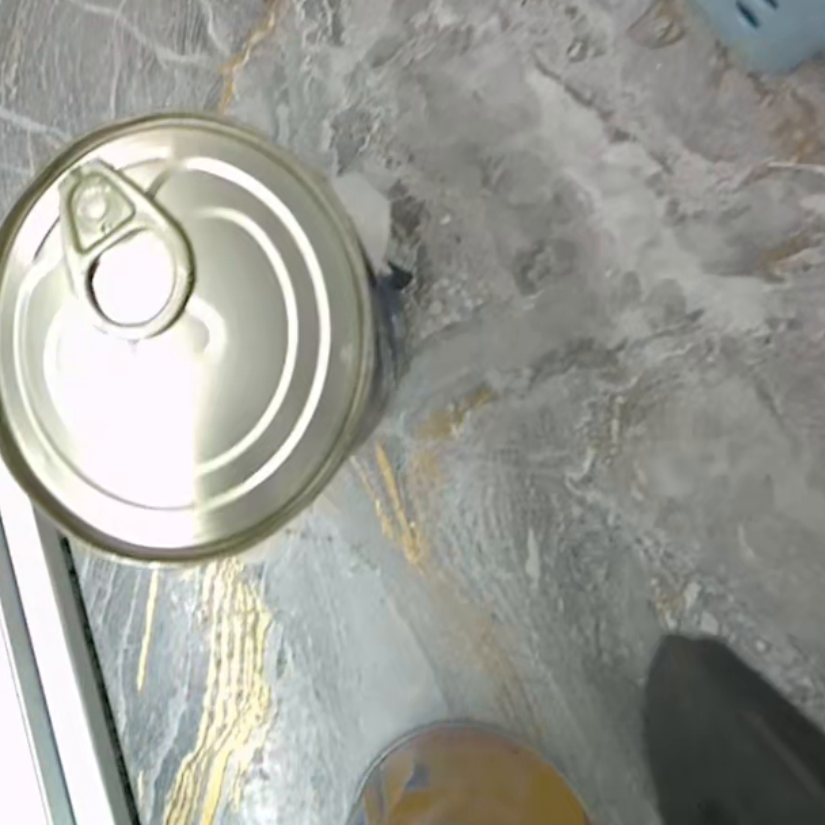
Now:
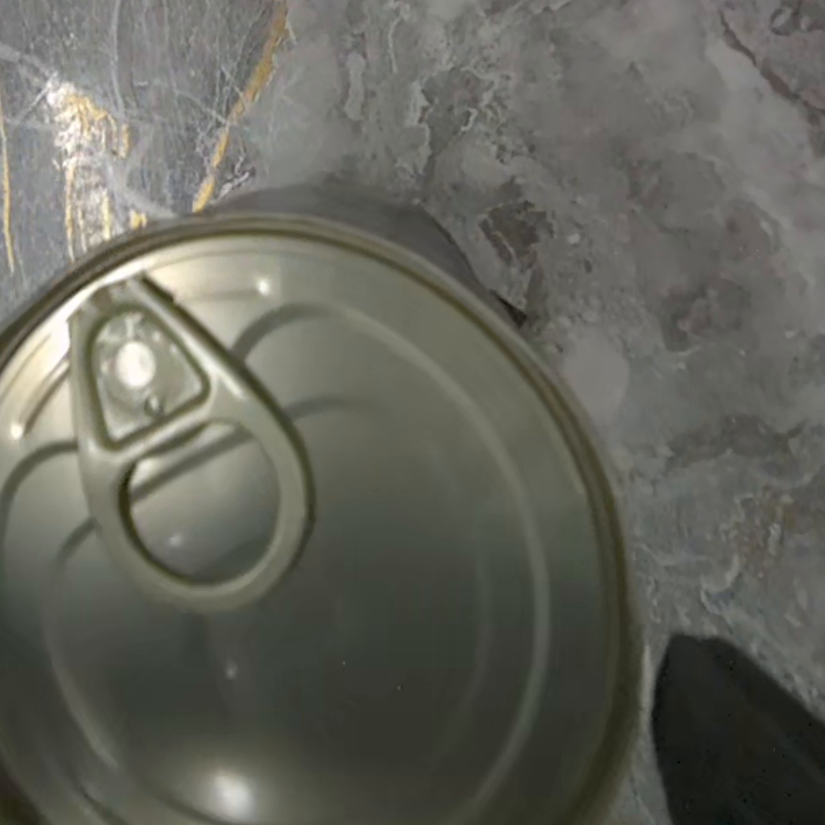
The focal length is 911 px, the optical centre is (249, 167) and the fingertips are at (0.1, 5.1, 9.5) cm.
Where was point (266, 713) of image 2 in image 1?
[175, 397]
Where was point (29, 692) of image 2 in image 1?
[38, 414]
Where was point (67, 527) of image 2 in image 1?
[58, 310]
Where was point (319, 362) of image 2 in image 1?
[195, 193]
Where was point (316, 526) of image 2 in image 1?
[195, 280]
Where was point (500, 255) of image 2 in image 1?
[394, 237]
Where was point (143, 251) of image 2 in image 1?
[99, 144]
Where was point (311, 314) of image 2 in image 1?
[190, 166]
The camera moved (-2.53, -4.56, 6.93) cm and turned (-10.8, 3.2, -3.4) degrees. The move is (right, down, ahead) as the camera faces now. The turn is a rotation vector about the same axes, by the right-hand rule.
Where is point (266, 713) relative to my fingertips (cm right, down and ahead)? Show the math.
In image 1: (175, 397)
Lens distortion: small
Without the rotation = (175, 397) rotated by (10.8, -3.2, 3.4) degrees = (118, 215)
Shift in y = 215 − 713 = -498 px
Pixels from centre = 215 − 167 = 48 px
Depth = (focal length × move down − pixels from centre × move ahead) ÷ shift = (911 × (-4.56) − 48 × 6.93) ÷ (-498) = (-4154.16 − 332.64) ÷ (-498) = -4486.8 ÷ (-498) = 9.0 cm
Right of the camera ≈ 0.2 cm
Down from the camera ≈ 5.0 cm
From the fingertips = (right, down, depth) − fingertips = (0.2, 5.0, 9.0) − (0.1, 5.1, 9.5) = (0.1, -0.1, -0.5) cm
Between the fingers? yes
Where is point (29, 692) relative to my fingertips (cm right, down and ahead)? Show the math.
In image 1: (38, 414)
Lens distortion: small
Without the rotation = (38, 414) rotated by (10.8, -3.2, 3.4) degrees = (-18, 225)
Shift in y = 225 − 692 = -467 px
Pixels from centre = 225 − 167 = 58 px
Depth = (focal length × move down − pixels from centre × move ahead) ÷ shift = (911 × (-4.56) − 58 × 6.93) ÷ (-467) = (-4154.16 − 401.94) ÷ (-467) = -4556.1 ÷ (-467) = 9.8 cm
Right of the camera ≈ -2.3 cm
Down from the camera ≈ 5.2 cm
From the fingertips = (right, down, depth) − fingertips = (-2.3, 5.2, 9.8) − (0.1, 5.1, 9.5) = (-2.4, 0.1, 0.3) cm
Between the fingers? maybe
